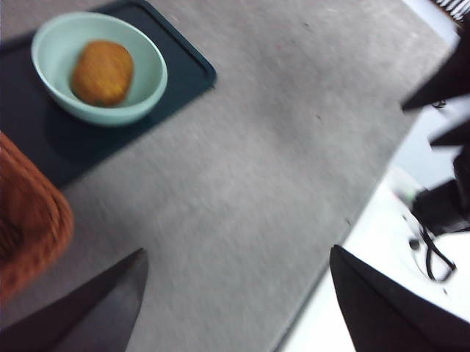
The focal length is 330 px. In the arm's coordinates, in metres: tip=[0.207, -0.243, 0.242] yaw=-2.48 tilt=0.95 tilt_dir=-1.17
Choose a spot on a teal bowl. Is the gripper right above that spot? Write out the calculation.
Teal bowl: at (59, 42)
Spot straight below the gripper: (161, 329)
Error right in the picture ≈ -0.140 m
Error up in the picture ≈ 0.255 m
Picture right, in the arm's axes = (cos(yaw), sin(yaw)) = (cos(-2.48), sin(-2.48)) = (-0.789, -0.614)
Picture up, in the arm's axes = (-sin(yaw), cos(yaw)) = (0.614, -0.789)
Move = error right × picture right + error up × picture up = -0.140 × (-0.789, -0.614) + 0.255 × (0.614, -0.789) = (0.267, -0.115) m
Target = tip + move = (0.207, -0.243) + (0.267, -0.115) = (0.474, -0.358) m
Distance to move = √(0.267² + (-0.115)²) = 0.291 m
Lined up (within 0.02 m)? 0.291 ≥ 0.02, so no
